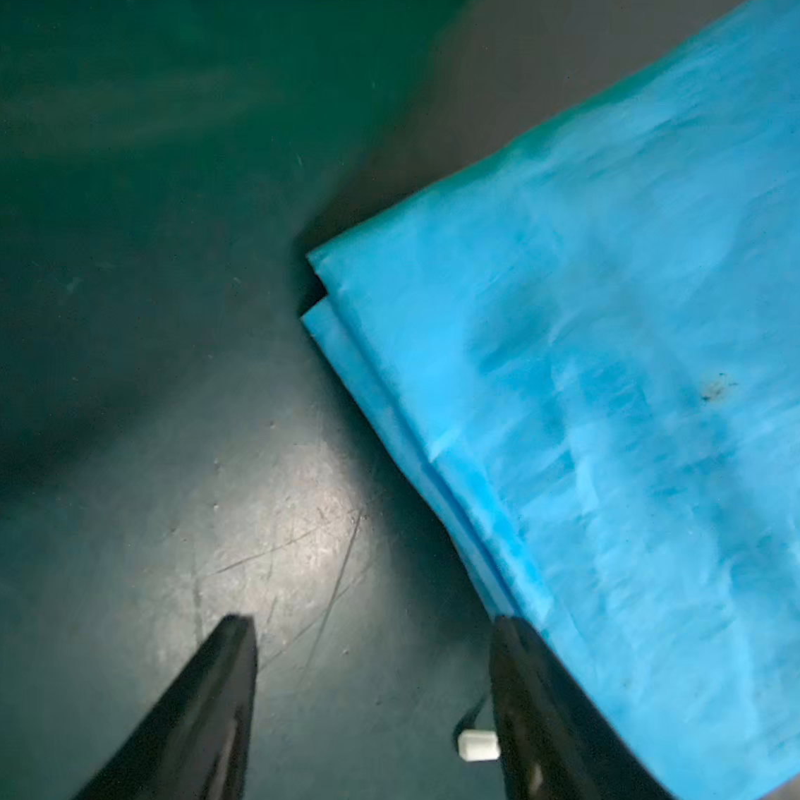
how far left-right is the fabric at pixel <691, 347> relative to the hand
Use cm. Right by 10 cm
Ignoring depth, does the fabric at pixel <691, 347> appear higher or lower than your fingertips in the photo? Higher
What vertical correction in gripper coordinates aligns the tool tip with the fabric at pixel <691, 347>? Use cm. Up by 3 cm
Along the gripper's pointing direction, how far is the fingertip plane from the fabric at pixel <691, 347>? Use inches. About 3 in
